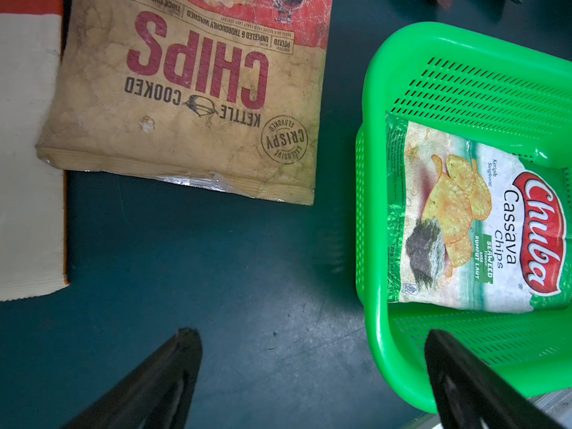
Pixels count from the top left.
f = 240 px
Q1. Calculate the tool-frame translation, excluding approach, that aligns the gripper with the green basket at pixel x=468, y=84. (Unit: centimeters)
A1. Move 13.9 centimeters right and 8.4 centimeters up.

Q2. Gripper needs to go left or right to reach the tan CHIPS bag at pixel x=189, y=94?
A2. From what I can see, left.

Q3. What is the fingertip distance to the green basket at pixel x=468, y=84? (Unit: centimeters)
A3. My estimate: 24.0 centimeters.

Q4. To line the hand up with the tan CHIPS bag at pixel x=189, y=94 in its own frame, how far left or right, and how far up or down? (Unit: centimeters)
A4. Shift 10.5 centimeters left and 7.7 centimeters up.

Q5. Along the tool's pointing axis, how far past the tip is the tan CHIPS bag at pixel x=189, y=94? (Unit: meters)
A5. 0.160 meters ahead.

